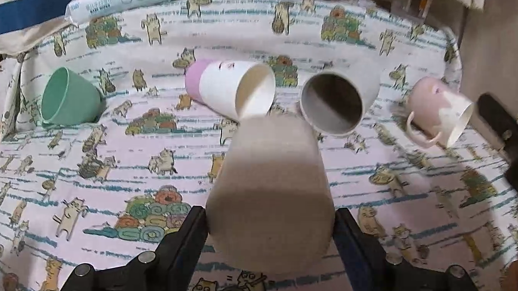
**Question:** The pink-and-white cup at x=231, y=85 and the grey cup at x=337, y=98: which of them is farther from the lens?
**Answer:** The grey cup is farther.

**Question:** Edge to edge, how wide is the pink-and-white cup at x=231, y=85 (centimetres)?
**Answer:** The pink-and-white cup at x=231, y=85: about 7.2cm.

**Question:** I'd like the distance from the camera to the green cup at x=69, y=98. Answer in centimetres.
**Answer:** Close to 25.7cm.

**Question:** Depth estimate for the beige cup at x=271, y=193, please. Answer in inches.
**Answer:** Estimated at 4.3in.

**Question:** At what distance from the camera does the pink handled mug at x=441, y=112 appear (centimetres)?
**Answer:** Close to 26.5cm.

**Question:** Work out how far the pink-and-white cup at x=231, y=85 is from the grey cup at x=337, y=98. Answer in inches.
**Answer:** 6.7in

